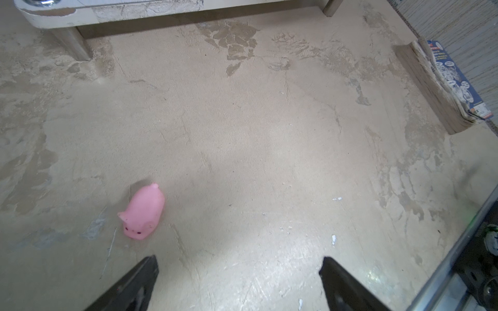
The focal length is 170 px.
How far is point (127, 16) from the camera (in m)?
0.187
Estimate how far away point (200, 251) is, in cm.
18.2
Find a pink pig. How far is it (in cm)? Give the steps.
Pixel: (140, 216)
Endpoints: (130, 200), (157, 224)
Apparent size = sqrt((157 - 130)^2 + (224 - 200)^2) = 36 px
Real size ≈ 3.2 cm
Distance from the camera = focal length * real size / apparent size = 170 * 3.2 / 36 = 15.1 cm
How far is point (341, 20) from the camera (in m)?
0.388
